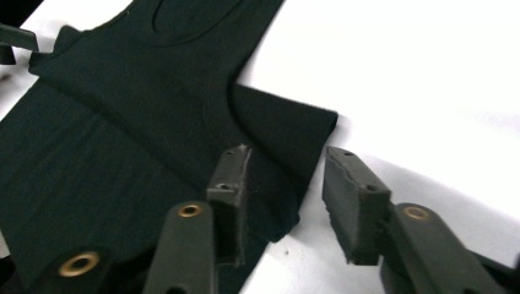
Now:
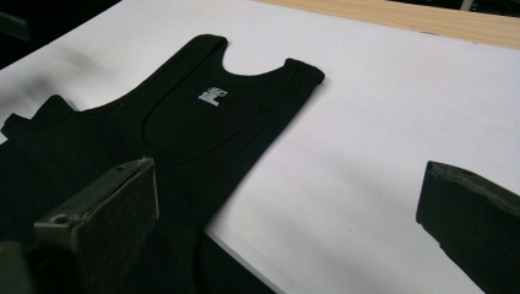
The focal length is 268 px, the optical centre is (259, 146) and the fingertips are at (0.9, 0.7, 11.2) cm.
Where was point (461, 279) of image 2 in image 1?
out of view
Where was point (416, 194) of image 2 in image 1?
out of view
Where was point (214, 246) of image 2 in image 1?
[244, 91]
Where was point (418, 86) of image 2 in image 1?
out of view
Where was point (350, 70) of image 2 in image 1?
out of view
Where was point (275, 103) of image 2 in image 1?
out of view
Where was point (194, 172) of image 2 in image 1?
[213, 38]
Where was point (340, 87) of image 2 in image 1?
out of view
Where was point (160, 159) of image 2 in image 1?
[176, 41]
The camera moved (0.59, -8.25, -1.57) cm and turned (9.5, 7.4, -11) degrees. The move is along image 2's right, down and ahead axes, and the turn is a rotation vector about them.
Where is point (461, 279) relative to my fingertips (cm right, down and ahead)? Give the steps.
In image 1: out of view, so can't triangulate
Depth by eye ≈ 15.4 cm
Right of the camera ≈ 11.8 cm
Down from the camera ≈ 7.8 cm
Offset = (right, down, depth) − fingertips = (11.8, 7.8, 15.4) − (0.9, 0.7, 11.2) = (10.9, 7.1, 4.2) cm
Between the fingers? no
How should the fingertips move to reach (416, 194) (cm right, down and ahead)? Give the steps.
In image 1: out of view, so can't triangulate
Depth by eye ≈ 18.9 cm
Right of the camera = (x − centre x) × depth / focal length = (416 − 259) × 18.9 / 268 = 11.1 cm
Down from the camera = (y − centre y) × depth / focal length = (194 − 146) × 18.9 / 268 = 3.4 cm
Offset = (right, down, depth) − fingertips = (11.1, 3.4, 18.9) − (0.9, 0.7, 11.2) = (10.2, 2.7, 7.7) cm
Between the fingers? no
